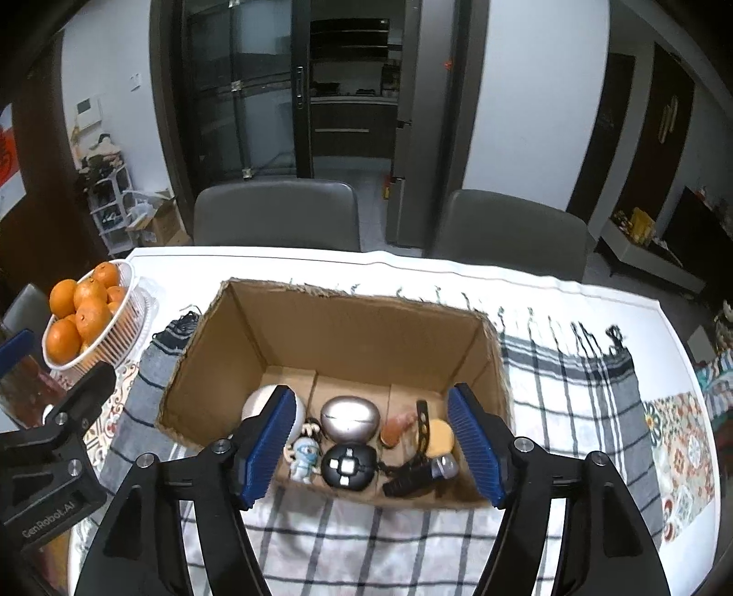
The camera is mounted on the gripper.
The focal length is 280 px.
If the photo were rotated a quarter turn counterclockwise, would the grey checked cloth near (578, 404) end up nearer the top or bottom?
top
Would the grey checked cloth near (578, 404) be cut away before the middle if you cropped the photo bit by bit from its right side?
yes
